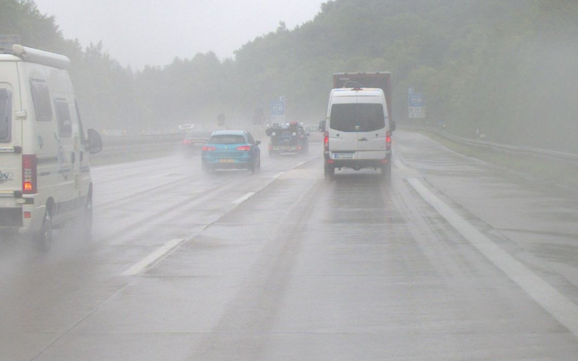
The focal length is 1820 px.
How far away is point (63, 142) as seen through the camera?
71.9 feet

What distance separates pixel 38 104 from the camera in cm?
2052

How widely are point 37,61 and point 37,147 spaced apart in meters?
1.20

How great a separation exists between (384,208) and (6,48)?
32327 mm

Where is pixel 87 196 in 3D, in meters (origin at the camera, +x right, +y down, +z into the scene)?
(-2.59, 0.21, 23.57)

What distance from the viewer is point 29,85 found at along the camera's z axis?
20359mm

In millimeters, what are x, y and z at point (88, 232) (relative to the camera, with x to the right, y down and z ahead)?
(-2252, 582, 20552)

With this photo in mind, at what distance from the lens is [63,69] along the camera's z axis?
23.0 metres

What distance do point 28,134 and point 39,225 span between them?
3.32 feet

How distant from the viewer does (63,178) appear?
2175 centimetres

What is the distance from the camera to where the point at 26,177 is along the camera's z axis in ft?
66.1

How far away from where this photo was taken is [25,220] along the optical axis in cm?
2014

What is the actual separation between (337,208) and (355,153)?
1.62 m

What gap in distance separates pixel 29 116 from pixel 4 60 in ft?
2.22

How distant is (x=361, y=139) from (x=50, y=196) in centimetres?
3146

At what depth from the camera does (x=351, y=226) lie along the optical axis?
51.8m

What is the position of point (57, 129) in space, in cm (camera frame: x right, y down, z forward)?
(-275, -60, 2167)

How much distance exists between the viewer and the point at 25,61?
66.8ft
